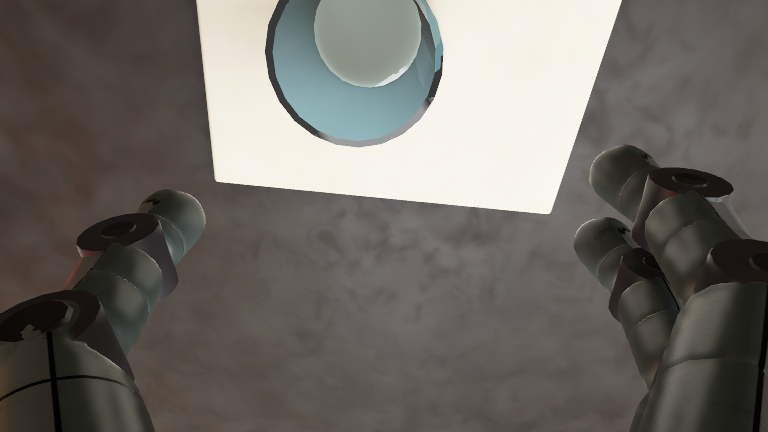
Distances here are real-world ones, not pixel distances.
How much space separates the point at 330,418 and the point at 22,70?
41.6 centimetres

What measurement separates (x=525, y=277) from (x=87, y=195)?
0.37 m

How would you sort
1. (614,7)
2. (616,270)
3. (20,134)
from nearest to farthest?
(616,270) < (614,7) < (20,134)

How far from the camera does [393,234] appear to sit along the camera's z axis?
35.4 cm

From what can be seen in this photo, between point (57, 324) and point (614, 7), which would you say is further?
point (614, 7)

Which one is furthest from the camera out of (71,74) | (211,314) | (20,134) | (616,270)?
(211,314)

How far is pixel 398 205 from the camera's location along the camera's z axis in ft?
1.12

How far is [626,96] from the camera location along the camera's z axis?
0.29 meters

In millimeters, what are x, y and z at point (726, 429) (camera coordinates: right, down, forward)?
(34, 21, 43)

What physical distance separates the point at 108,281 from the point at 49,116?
301 mm

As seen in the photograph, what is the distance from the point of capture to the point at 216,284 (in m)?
0.38

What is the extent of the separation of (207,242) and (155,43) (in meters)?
0.16

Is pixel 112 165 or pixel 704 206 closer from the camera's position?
pixel 704 206

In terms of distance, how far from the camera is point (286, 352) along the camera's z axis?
0.42m

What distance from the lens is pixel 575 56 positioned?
0.26 m

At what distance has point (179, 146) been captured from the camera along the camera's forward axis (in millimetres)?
319

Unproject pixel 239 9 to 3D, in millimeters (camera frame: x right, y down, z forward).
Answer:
(-86, -123, 255)

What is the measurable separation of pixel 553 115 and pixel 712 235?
224 millimetres

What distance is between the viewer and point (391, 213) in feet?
1.13

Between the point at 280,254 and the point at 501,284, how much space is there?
0.19m

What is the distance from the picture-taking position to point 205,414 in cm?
47.4

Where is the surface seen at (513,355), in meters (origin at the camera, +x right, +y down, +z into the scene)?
(0.127, 0.137, 0.420)
